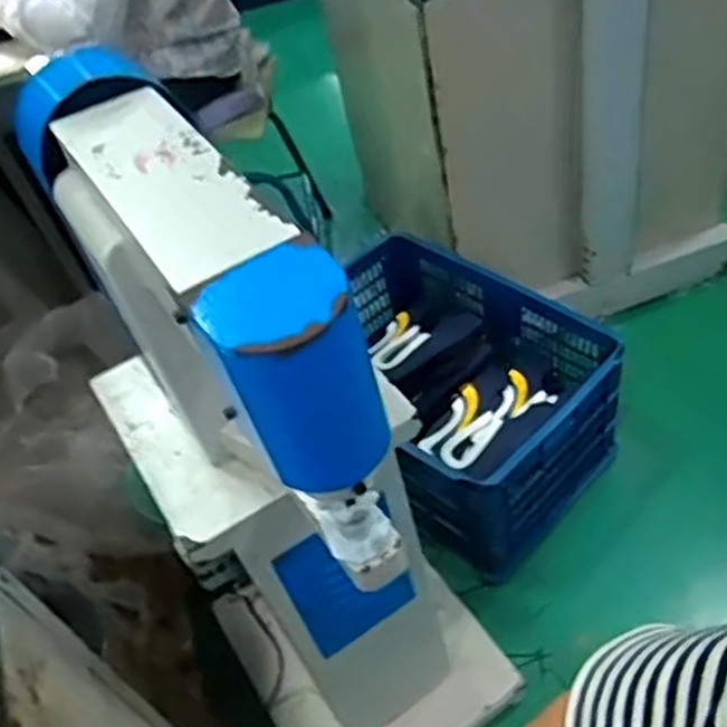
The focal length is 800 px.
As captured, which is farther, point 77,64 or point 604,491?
point 604,491

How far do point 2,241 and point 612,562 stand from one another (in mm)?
1332

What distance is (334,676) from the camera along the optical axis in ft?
3.917

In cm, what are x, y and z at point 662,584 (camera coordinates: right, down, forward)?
(56.8, 42.0, 142.8)

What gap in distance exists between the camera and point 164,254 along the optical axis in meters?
0.566

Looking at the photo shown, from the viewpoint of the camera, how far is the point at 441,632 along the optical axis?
3.981ft

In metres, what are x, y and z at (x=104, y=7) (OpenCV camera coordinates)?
(-0.413, -0.582, 1.414)

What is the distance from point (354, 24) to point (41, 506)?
42.22 inches

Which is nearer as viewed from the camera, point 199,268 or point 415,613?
point 199,268

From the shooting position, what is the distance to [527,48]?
1345mm

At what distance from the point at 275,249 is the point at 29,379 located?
3.936 ft

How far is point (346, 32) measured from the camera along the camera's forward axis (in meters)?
1.690

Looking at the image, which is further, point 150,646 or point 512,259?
point 512,259

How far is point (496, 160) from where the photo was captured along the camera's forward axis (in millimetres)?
1559

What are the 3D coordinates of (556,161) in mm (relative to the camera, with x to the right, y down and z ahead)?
(383, -394, 1539)

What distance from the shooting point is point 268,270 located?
524mm

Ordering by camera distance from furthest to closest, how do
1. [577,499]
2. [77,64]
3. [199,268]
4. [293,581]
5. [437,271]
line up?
[437,271] > [577,499] > [293,581] > [77,64] > [199,268]

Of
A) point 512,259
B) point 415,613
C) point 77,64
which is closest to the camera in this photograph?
point 77,64

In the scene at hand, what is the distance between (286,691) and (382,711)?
0.147m

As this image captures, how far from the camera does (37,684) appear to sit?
68.7cm

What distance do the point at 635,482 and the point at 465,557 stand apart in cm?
36.4

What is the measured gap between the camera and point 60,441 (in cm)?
143.5

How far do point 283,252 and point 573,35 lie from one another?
3.455 feet
